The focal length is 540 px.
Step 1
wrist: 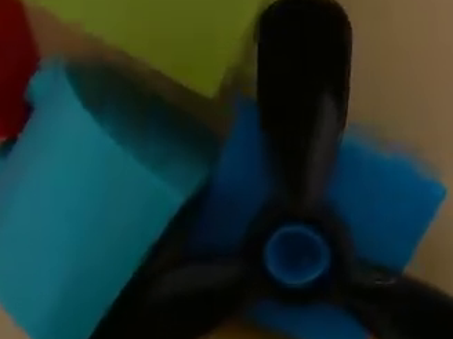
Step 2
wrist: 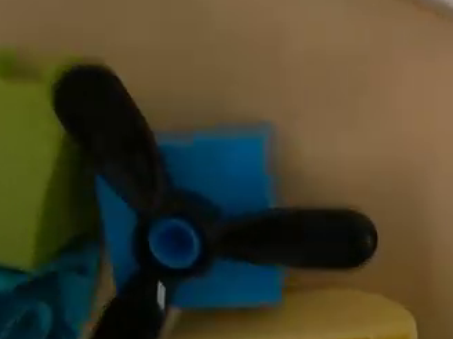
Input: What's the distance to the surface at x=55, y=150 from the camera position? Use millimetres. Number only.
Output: 94
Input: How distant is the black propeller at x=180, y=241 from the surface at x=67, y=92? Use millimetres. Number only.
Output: 31
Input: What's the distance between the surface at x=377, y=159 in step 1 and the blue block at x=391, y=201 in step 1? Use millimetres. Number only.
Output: 6
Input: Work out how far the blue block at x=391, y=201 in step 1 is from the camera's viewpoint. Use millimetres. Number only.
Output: 73
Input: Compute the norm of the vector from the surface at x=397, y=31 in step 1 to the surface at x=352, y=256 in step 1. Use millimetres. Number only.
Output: 40
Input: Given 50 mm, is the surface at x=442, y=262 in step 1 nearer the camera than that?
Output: no
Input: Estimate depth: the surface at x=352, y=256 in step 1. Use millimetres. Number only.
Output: 71
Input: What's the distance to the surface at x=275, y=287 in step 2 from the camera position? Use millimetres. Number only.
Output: 102
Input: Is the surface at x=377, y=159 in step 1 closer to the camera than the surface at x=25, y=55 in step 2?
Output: yes
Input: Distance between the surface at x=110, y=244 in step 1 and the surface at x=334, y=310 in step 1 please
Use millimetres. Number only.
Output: 33
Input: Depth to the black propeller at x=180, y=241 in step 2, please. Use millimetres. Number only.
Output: 95
